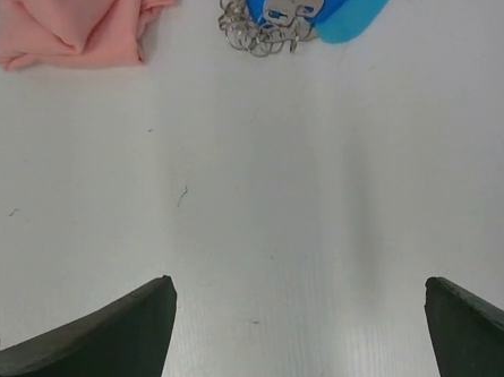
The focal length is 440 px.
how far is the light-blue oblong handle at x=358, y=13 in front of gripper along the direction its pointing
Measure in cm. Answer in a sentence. The remaining forward travel before the fingers are even with the light-blue oblong handle at x=358, y=13 is 26.7 centimeters.
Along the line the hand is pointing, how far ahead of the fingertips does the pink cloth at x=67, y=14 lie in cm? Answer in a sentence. The approach-axis offset between the TCP and the pink cloth at x=67, y=14 is 23.2 centimeters.
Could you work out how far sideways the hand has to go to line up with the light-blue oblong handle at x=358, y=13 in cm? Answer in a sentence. The side-to-side move that centers the gripper on the light-blue oblong handle at x=358, y=13 is 4.5 centimeters right.
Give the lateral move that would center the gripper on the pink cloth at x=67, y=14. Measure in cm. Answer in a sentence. The side-to-side move that centers the gripper on the pink cloth at x=67, y=14 is 16.3 centimeters left.
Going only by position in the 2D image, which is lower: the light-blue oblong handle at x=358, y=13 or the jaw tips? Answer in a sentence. The jaw tips are lower in the 2D image.
